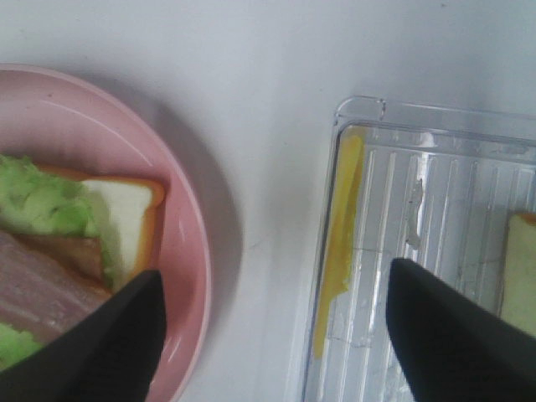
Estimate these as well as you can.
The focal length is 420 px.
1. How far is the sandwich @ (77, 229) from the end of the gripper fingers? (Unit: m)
0.133 meters.
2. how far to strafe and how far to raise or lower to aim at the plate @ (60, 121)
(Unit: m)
Left 0.113 meters; up 0.029 meters.
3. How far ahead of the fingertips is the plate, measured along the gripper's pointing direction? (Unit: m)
0.133 meters.
